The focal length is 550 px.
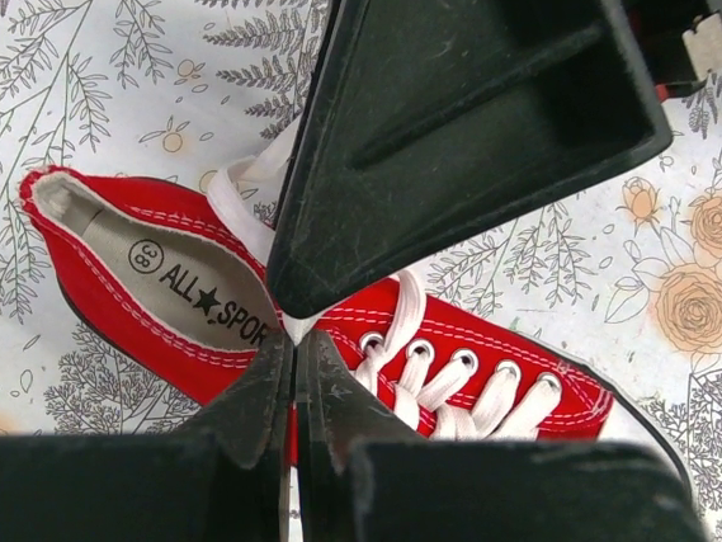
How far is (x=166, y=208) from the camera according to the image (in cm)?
16.3

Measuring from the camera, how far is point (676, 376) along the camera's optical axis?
0.26 meters

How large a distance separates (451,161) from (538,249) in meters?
0.15

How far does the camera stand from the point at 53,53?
221mm

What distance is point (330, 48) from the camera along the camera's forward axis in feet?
0.32

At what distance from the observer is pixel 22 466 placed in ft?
0.10

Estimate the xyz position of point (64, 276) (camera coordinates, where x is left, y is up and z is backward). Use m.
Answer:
(0.092, -0.002, -0.160)

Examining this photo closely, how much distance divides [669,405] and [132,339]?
22.8cm

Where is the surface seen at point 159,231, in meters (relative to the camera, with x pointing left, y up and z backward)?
(0.061, 0.012, -0.159)

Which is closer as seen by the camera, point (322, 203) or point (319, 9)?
point (322, 203)

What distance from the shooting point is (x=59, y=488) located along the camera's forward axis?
30mm

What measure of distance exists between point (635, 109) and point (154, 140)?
0.612 feet

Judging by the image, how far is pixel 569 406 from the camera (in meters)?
0.19

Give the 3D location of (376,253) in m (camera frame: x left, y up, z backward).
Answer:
(-0.003, 0.004, -0.112)

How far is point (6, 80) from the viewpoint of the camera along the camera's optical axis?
216mm

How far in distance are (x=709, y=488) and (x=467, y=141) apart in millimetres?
229

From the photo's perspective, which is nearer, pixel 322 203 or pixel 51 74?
pixel 322 203

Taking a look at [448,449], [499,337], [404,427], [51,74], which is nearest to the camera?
[448,449]

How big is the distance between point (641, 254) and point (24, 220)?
0.882ft

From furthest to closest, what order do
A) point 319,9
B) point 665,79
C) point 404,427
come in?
point 319,9 > point 665,79 > point 404,427

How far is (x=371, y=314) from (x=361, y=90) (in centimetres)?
9.1

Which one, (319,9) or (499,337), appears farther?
(319,9)

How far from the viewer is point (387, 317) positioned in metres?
0.18
